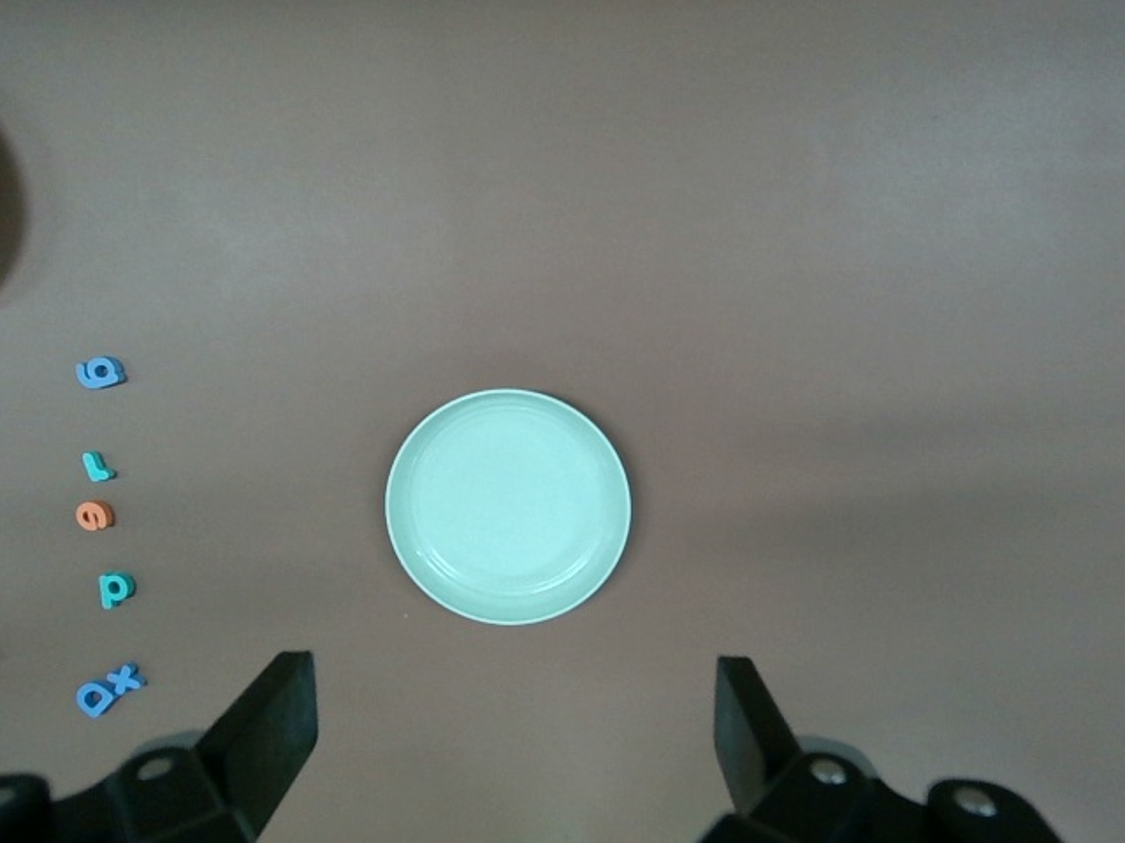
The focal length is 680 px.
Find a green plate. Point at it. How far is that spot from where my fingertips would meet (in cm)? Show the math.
Where the fingertips would meet: at (522, 671), depth ~ 16.4 cm
Green plate: at (505, 487), depth ~ 56.9 cm
Ahead = object depth - fingertip depth = 56.9 - 16.4 = 40.5 cm
Right of the fingertips ~ -4.1 cm
Down from the fingertips ~ -0.7 cm
Total distance = sqrt(ahead**2 + right**2 + down**2) = sqrt(40.5**2 + (-4.1)**2 + (-0.7)**2) = 40.7 cm
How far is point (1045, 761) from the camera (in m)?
0.60
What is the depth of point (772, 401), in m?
0.55
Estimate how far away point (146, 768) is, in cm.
10.3
